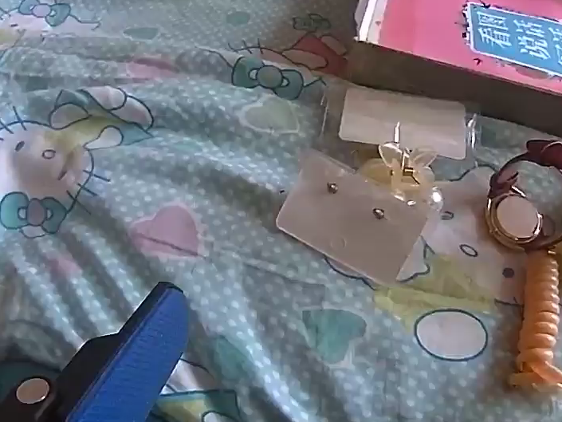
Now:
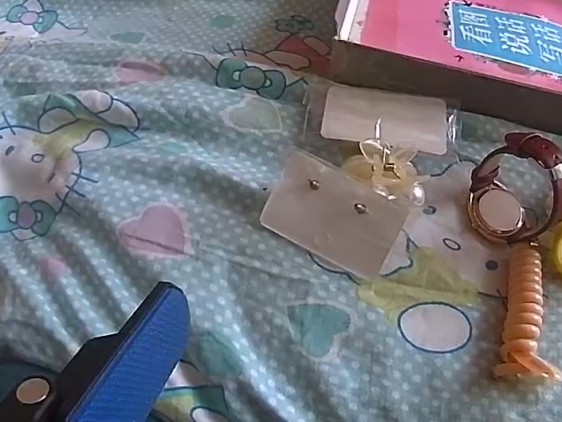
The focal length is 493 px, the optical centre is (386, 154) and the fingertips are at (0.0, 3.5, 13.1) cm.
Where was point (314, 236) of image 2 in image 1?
[330, 240]
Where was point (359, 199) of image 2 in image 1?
[377, 203]
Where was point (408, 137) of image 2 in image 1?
[427, 141]
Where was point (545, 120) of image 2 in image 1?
out of view
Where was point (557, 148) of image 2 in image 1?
out of view
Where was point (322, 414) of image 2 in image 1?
[335, 421]
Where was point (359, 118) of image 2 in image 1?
[377, 120]
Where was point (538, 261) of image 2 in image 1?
[555, 269]
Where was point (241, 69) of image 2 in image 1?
[258, 68]
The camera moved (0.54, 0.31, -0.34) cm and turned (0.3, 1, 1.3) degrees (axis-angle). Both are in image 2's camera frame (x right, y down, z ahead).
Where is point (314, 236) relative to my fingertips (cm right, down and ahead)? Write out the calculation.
Match in image 1: (330, 240)
Lens distortion: small
Corrected for the turn = (330, 240) rotated by (-0.3, -1, -1.3) degrees = (323, 244)
Parallax in x = 323 − 314 = 9 px, too small to triangulate
Depth ≈ 23.1 cm
Right of the camera = (x − centre x) × depth ÷ focal length = (314 − 386) × 23.1 ÷ 493 = -3.4 cm
Down from the camera = (y − centre y) × depth ÷ focal length = (236 − 154) × 23.1 ÷ 493 = 3.8 cm
Offset = (right, down, depth) − fingertips = (-3.4, 3.8, 23.1) − (0.0, 3.5, 13.1) = (-3.4, 0.3, 10.0) cm
Between the fingers? no
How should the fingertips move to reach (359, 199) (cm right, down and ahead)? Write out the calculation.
Match in image 1: (377, 203)
Lens distortion: small
Corrected for the turn = (377, 203) rotated by (-0.3, -1, -1.3) degrees = (370, 206)
Parallax in x = 370 − 359 = 11 px
Pixels from centre = 370 − 386 = -16 px
Depth = (focal length × move right − pixels from centre × move ahead) ÷ parallax = (493 × 0.54 − (-16) × (-0.34)) ÷ 11 = (266.22 − 5.44) ÷ 11 = 260.78 ÷ 11 = 23.7 cm
Right of the camera = (x − centre x) × depth ÷ focal length = (359 − 386) × 23.7 ÷ 493 = -1.3 cm
Down from the camera = (y − centre y) × depth ÷ focal length = (199 − 154) × 23.7 ÷ 493 = 2.2 cm
Offset = (right, down, depth) − fingertips = (-1.3, 2.2, 23.7) − (0.0, 3.5, 13.1) = (-1.3, -1.3, 10.6) cm
Between the fingers? no
